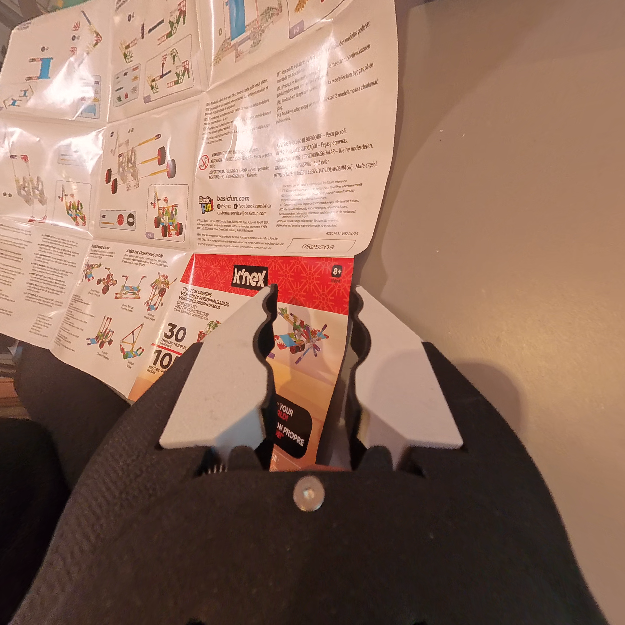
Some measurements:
Operator: Pixel (118, 185) — depth?
[A] 148 centimetres [B] 33 centimetres [C] 69 centimetres [D] 316 centimetres
Robot: B
Operator: How far apart, point to point, are pixel (307, 444) and pixel (221, 75)?
[A] 31 centimetres [B] 17 centimetres
Robot: A
Operator: From the camera's point of view, is pixel (329, 600) more than 2 centimetres away?
[A] Yes [B] No
Robot: A
Operator: From where the camera stands, is pixel (307, 444) or pixel (165, 146) closer?
[A] pixel (307, 444) [B] pixel (165, 146)
Robot: A
Operator: Is it more than 15 centimetres from the camera to pixel (221, 75)?
[A] No [B] Yes
Robot: B
Operator: What's the camera's distance to pixel (68, 4)?
[A] 99 centimetres [B] 53 centimetres [C] 28 centimetres
Robot: B
Operator: How far off is pixel (535, 448) from whoever took this picture?
[A] 5 centimetres [B] 19 centimetres [C] 36 centimetres [D] 10 centimetres
Robot: D
